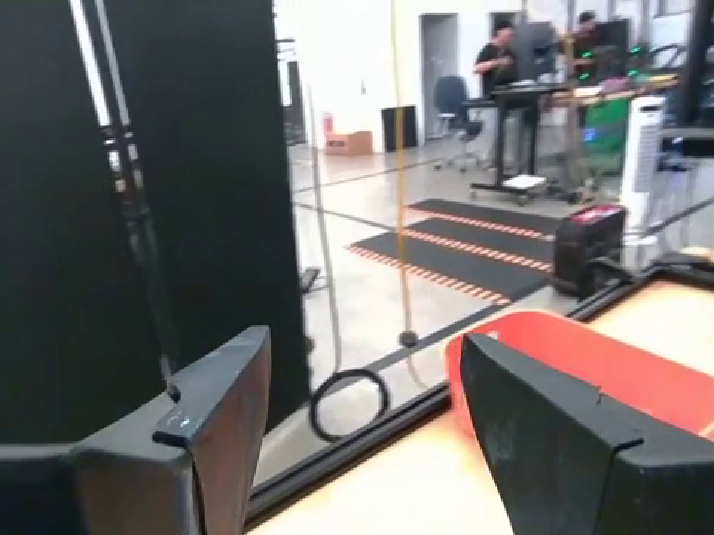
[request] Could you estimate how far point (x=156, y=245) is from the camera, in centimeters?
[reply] 124.0 centimeters
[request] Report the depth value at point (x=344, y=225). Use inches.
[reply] 166.1 inches
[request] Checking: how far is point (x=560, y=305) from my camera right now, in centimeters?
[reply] 249.5 centimeters
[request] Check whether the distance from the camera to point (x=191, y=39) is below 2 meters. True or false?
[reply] true
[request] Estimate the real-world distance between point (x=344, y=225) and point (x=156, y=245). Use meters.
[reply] 3.024 meters
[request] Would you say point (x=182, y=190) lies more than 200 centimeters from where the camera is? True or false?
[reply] false
